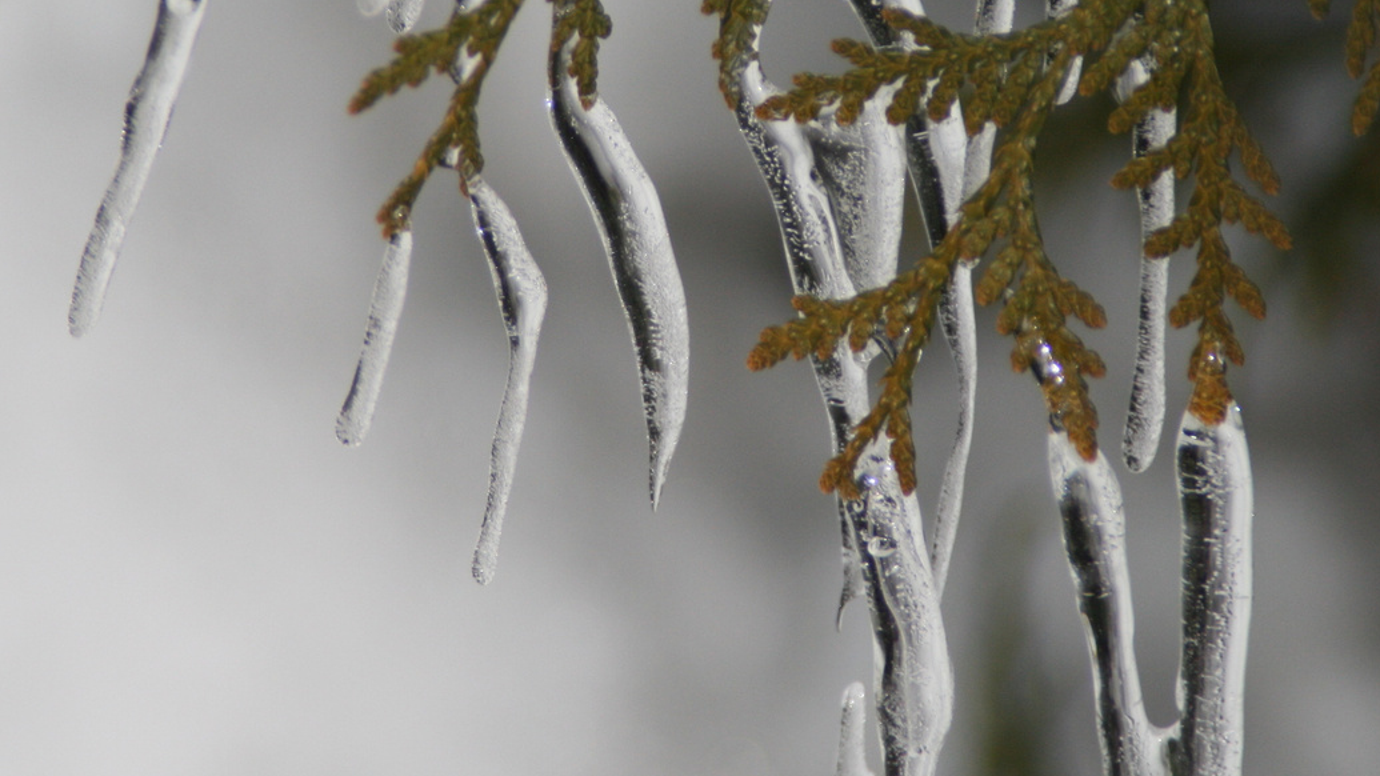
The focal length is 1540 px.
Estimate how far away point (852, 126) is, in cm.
13.1
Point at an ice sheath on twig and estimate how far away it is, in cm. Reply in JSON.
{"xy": [1211, 682], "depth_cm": 12.8}
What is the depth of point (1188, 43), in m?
0.114
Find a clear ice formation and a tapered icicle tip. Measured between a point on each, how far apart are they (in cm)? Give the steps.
Clear ice formation: pixel (876, 507), depth ≈ 13.1 cm
Tapered icicle tip: pixel (375, 340), depth ≈ 12.7 cm
Difference in the image plane ≈ 4.5 cm
Depth difference = 13.1 − 12.7 = 0.4 cm
Total distance = √(difference in the image plane² + depth difference²) = √(4.5² + 0.4²) = 4.5 cm
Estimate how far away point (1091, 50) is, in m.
0.114
